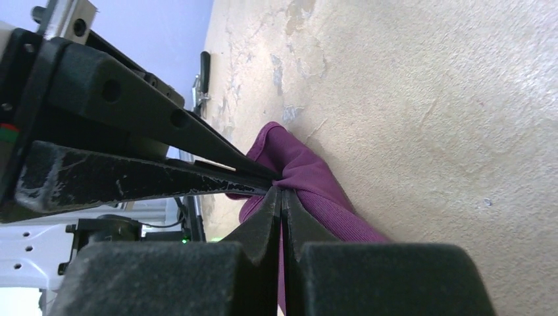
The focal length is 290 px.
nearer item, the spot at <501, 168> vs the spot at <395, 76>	The spot at <501, 168>.
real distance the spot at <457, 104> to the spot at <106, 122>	118 millimeters.
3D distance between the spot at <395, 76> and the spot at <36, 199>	133 millimeters.
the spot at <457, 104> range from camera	93 millimeters.
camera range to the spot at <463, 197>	89 millimeters.
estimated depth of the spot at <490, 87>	84 millimeters.
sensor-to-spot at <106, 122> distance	98 millimeters.
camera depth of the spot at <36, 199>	86 millimeters.
